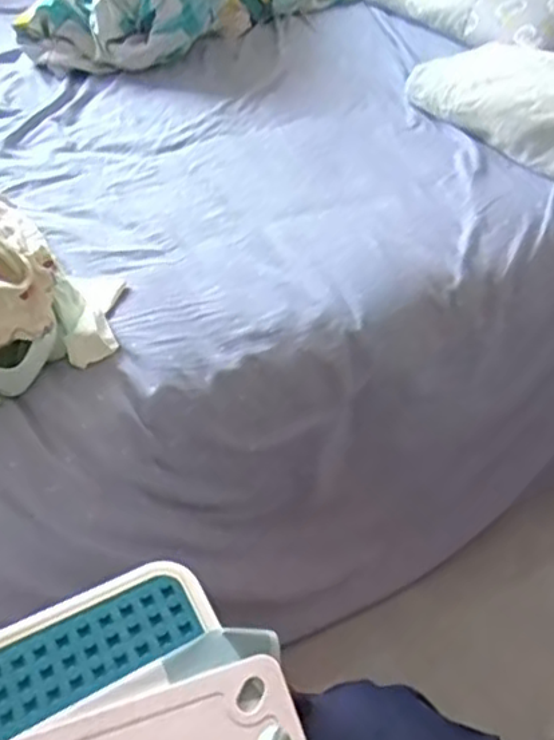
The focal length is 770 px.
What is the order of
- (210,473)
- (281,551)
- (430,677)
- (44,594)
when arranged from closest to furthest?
(44,594) → (210,473) → (281,551) → (430,677)

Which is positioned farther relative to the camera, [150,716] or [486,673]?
[486,673]

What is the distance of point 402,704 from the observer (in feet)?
1.71

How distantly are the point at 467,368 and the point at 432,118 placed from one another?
1.453ft

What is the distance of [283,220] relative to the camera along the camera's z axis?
3.336 feet

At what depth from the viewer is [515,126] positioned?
3.505 feet

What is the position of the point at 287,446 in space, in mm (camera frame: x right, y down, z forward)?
(11, 88, 890)

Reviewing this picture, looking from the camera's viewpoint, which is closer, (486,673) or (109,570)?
(109,570)

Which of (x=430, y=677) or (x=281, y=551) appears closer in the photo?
(x=281, y=551)

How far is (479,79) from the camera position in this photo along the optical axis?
45.16 inches

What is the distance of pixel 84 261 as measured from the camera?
38.19 inches

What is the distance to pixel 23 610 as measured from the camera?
2.483 feet

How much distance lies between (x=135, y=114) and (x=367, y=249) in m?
0.54

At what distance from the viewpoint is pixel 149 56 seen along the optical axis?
1334mm

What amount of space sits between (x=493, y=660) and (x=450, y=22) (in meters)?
1.06

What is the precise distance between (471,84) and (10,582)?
36.48 inches

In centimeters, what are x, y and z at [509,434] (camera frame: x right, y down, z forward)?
(31.6, 8.8, 106.2)

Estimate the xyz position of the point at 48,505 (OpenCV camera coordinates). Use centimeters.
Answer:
(-22.7, 13.4, 75.7)

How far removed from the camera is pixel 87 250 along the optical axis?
985 millimetres

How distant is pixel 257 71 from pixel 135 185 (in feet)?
1.34

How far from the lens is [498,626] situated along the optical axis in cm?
117.5

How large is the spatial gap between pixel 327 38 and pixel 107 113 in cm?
50.0

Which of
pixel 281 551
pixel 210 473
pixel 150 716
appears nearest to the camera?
pixel 150 716
